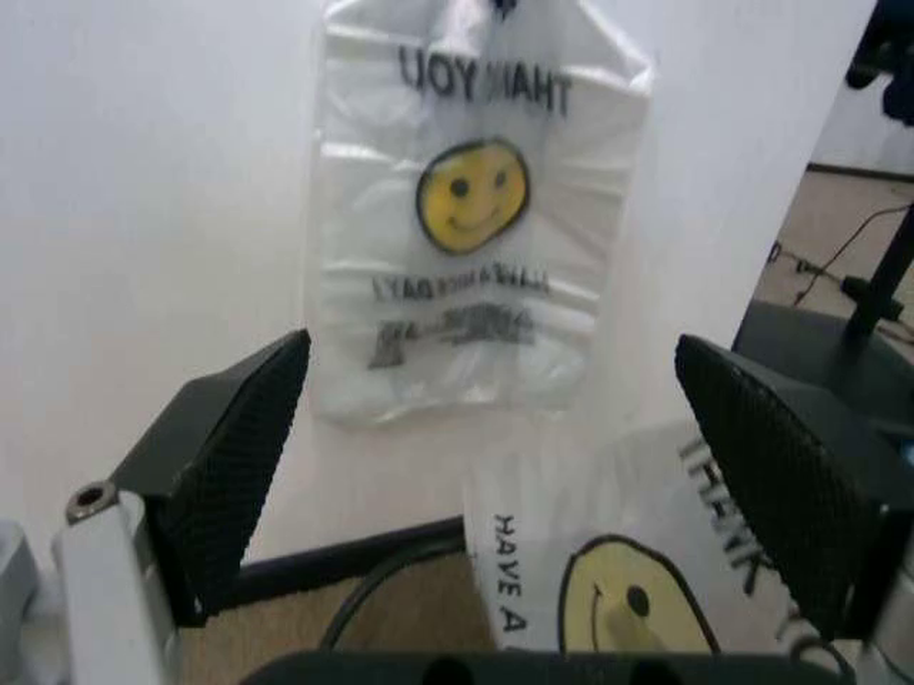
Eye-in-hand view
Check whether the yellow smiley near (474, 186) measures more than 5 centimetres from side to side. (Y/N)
Y
